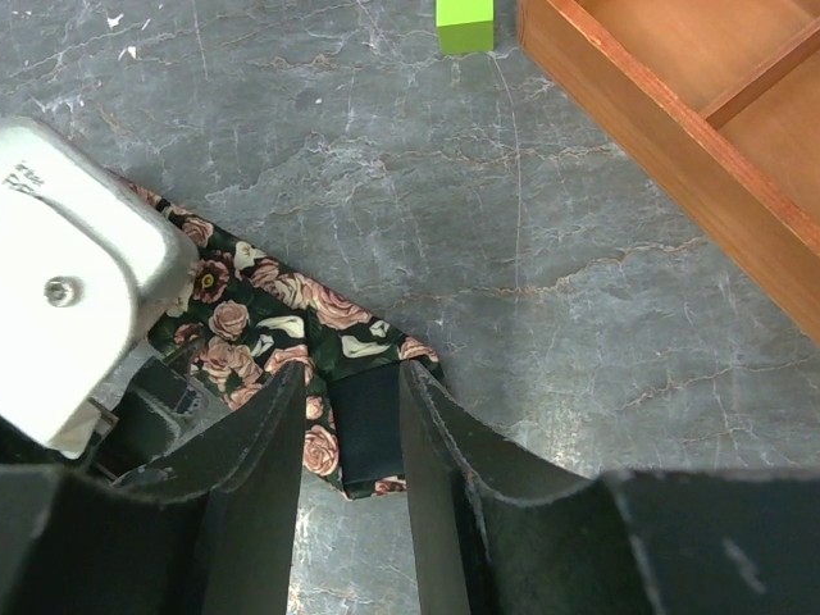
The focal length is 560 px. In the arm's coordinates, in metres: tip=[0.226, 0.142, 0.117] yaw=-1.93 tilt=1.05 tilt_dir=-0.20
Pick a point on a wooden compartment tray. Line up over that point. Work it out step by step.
Wooden compartment tray: pixel (742, 90)
Spot straight below the gripper: (417, 378)
Offset right in the picture ≈ 0.123 m
Offset up in the picture ≈ 0.097 m
Picture right, in the arm's axes = (cos(yaw), sin(yaw)) = (cos(-1.93), sin(-1.93)) = (-0.352, -0.936)
Picture up, in the arm's axes = (-sin(yaw), cos(yaw)) = (0.936, -0.352)
Move = offset right × picture right + offset up × picture up = 0.123 × (-0.352, -0.936) + 0.097 × (0.936, -0.352) = (0.047, -0.149) m
New position = tip + move = (0.226, 0.142) + (0.047, -0.149) = (0.273, -0.007) m
Length of the move = √(0.047² + (-0.149)²) = 0.156 m
Lined up before moving (within 0.02 m)? 0.156 ≥ 0.02, so no
